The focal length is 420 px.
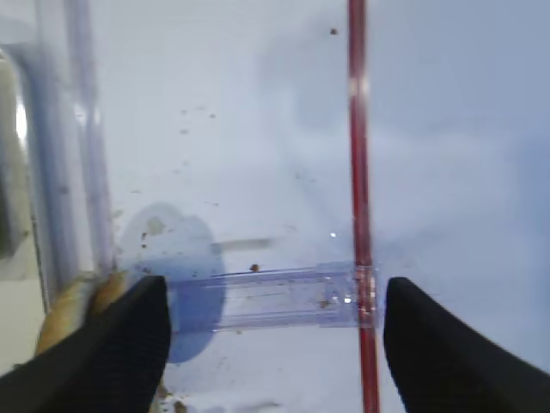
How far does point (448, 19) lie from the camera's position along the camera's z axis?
243 millimetres

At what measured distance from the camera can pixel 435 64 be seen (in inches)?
9.73

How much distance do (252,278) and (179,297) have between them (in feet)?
0.16

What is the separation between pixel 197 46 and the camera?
25.4 cm

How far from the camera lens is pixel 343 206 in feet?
0.86

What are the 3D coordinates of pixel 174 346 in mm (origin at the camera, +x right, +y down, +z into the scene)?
(-68, 102, 281)

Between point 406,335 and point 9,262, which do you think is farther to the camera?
point 9,262

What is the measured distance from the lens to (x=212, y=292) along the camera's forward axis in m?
0.28

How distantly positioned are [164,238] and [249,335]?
0.08 metres

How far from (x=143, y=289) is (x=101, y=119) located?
0.19m

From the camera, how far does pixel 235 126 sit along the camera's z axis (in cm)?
25.9

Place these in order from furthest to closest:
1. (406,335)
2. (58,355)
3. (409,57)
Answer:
(409,57) → (406,335) → (58,355)

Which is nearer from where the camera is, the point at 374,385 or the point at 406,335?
the point at 406,335

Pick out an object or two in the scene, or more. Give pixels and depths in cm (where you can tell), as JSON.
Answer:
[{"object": "clear rail", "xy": [275, 297]}, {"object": "red rod", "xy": [358, 172], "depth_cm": 25.9}]

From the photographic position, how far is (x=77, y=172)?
10.59 inches

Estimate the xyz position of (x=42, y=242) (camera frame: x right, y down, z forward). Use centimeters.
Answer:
(-15.2, 3.2, 27.5)

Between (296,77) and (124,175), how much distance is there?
0.408 ft

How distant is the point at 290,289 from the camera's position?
0.27m
